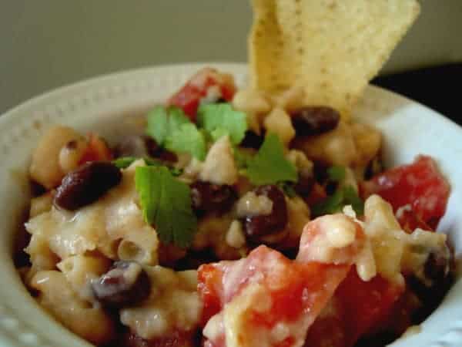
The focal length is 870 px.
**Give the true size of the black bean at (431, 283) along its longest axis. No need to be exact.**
~14 mm

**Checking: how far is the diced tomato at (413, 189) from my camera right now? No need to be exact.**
~183 mm

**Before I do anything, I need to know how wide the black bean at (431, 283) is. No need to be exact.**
~8 mm

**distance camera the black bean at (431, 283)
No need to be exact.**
~153 mm

